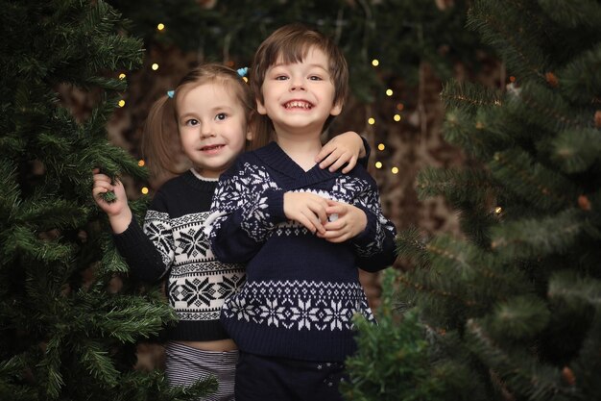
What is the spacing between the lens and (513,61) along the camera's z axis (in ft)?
5.40

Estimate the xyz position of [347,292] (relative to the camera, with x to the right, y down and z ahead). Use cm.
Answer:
(13, 26, 207)

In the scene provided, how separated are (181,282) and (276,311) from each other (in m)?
0.41

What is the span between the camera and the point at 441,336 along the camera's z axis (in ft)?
5.25

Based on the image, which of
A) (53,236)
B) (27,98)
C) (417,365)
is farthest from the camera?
(53,236)

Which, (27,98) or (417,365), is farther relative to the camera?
(27,98)

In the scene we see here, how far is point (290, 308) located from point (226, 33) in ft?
6.64

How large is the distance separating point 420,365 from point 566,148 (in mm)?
531

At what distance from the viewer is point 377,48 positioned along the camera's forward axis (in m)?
3.77

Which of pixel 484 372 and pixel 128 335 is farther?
pixel 128 335

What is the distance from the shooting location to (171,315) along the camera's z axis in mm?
2115

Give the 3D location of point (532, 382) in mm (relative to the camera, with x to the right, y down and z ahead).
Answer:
(450, 352, 1402)

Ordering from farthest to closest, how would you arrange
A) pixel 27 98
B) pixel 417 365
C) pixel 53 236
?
pixel 53 236 > pixel 27 98 > pixel 417 365

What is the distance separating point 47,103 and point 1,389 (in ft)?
2.48

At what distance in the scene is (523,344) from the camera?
4.98 ft

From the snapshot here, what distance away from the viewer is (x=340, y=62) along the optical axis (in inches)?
88.8

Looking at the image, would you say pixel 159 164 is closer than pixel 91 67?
No

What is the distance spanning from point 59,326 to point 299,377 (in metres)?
0.66

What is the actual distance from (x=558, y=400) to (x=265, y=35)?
8.32 feet

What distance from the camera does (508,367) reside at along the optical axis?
4.67 feet

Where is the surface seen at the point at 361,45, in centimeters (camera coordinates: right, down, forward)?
(32, -81, 379)

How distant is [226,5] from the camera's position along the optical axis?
3.66 meters

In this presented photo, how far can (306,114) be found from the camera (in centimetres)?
216
